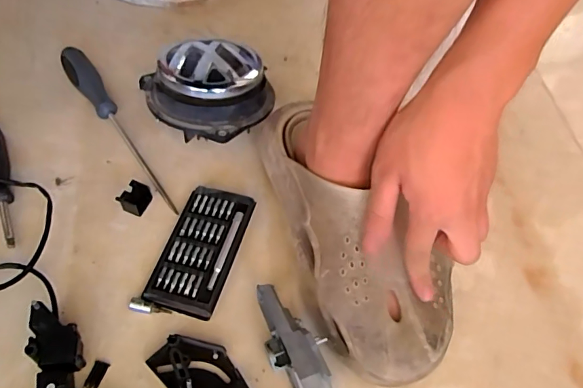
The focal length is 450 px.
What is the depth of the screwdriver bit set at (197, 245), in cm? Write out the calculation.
Edge pixels: (224, 190), (174, 312)
Physical size parallel to the image plane ≈ 12.3 cm
Apparent size = √((224 − 174)² + (312 − 190)²) = 132 px
Distance = focal length × physical size / apparent size = 450 × 12.3 / 132 = 41.9 cm
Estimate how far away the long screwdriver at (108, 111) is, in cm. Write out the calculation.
Edge pixels: (65, 48), (176, 215)
Physical size parallel to the image plane ≈ 21.2 cm
Apparent size = √((176 − 65)² + (215 − 48)²) = 201 px
Distance = focal length × physical size / apparent size = 450 × 21.2 / 201 = 47.5 cm
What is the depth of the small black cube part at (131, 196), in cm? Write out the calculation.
Edge pixels: (144, 184), (125, 211)
Physical size parallel to the image plane ≈ 3.3 cm
Apparent size = √((144 − 125)² + (211 − 184)²) = 33 px
Distance = focal length × physical size / apparent size = 450 × 3.3 / 33 = 45.0 cm
